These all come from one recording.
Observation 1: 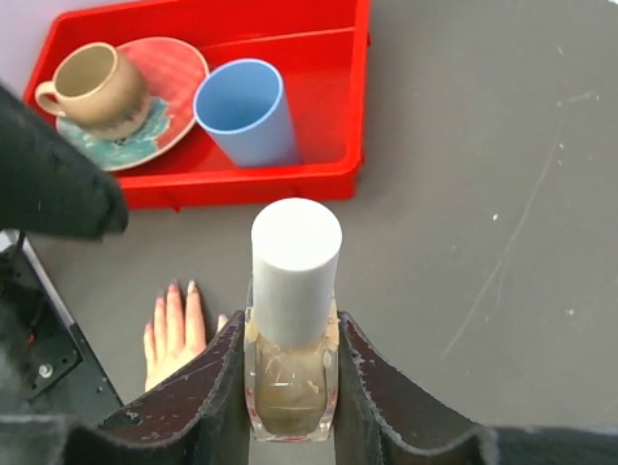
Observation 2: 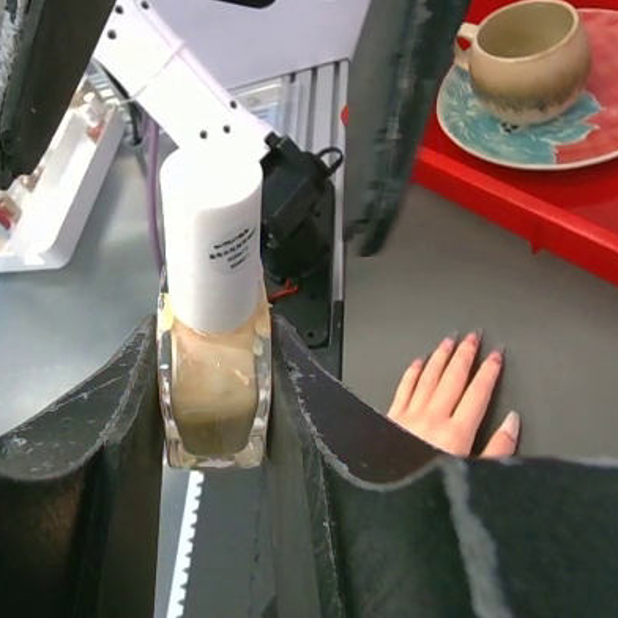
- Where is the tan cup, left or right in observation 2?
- Right
